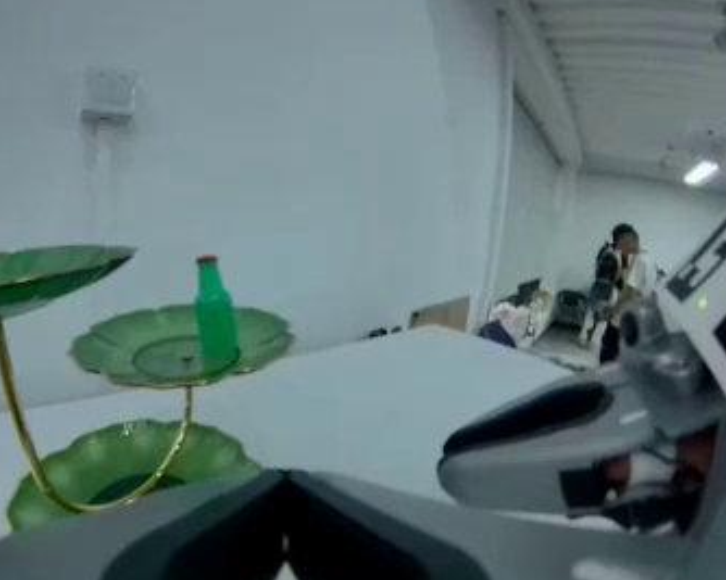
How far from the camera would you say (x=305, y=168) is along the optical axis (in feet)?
2.480

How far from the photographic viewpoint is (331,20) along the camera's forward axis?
0.733 metres

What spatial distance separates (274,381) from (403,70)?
3.408 ft

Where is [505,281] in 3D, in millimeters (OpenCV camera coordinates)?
(1346, -88, 3120)

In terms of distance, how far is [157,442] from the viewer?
301 millimetres

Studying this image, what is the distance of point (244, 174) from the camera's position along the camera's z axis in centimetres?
63.0

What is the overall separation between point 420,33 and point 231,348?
130.0 centimetres

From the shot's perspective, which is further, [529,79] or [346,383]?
[529,79]

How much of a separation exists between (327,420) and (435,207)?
1042 mm

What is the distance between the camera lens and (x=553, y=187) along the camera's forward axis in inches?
170.22

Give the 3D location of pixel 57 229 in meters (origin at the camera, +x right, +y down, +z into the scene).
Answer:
(-0.469, -0.107, 0.368)

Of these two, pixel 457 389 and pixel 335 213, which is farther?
pixel 335 213

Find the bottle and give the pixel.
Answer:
(214, 313)

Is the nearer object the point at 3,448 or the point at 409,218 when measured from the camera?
the point at 3,448

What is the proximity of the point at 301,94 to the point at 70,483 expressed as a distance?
0.841 meters

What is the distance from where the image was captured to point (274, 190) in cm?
69.8

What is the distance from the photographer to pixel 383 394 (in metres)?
0.573

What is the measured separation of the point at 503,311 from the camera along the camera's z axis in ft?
10.238
